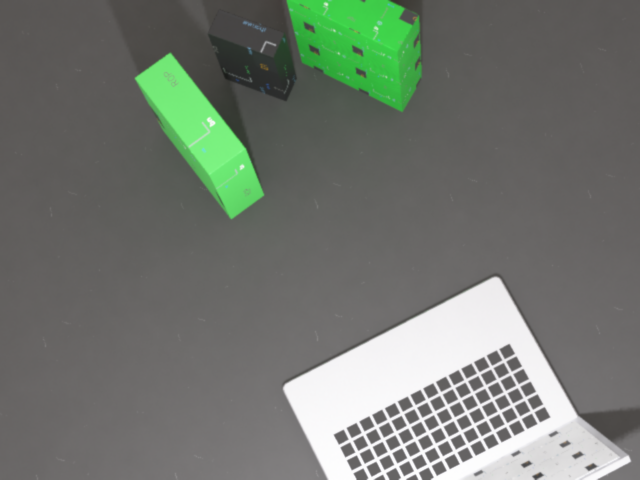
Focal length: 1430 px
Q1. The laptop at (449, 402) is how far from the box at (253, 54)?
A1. around 0.53m

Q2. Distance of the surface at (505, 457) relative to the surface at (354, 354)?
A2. around 0.24m

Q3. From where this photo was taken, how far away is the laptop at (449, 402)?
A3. around 1.88m

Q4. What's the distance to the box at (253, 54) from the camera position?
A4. around 1.91m

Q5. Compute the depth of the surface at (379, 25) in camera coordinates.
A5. around 1.83m

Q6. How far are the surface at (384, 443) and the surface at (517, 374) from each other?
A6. around 0.20m

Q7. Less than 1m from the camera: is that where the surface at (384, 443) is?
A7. no

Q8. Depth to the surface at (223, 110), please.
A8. around 2.04m

